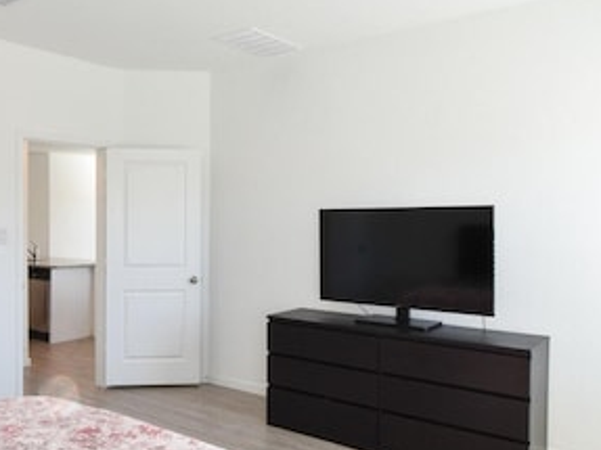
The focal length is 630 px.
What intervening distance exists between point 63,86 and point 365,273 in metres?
2.65

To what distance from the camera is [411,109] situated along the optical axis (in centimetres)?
449

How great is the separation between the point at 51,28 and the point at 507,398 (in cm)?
349

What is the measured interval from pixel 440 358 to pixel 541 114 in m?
1.55

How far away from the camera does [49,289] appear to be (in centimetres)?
649

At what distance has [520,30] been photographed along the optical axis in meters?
4.16

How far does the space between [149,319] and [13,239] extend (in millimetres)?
1361

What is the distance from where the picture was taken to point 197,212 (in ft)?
17.2

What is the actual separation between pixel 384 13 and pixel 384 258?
1515mm

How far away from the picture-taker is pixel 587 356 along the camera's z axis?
3.99 meters

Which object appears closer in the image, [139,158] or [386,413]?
[386,413]

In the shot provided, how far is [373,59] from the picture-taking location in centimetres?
462

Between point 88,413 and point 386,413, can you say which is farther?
point 386,413

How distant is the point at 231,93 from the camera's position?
5240mm

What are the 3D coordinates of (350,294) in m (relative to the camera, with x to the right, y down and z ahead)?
(0.30, 0.46, 4.39)

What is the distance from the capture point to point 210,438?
4.02 metres

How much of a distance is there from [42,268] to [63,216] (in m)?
1.01

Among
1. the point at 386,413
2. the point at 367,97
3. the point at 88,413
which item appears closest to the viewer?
the point at 88,413

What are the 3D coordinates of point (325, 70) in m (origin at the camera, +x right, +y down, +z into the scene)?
(0.14, -1.13, 4.82)

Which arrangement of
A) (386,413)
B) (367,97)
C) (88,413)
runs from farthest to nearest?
1. (367,97)
2. (386,413)
3. (88,413)

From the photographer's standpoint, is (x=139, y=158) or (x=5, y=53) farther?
(x=139, y=158)

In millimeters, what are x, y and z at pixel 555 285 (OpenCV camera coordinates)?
(1409, 354, 4077)

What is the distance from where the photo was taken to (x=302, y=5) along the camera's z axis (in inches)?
152
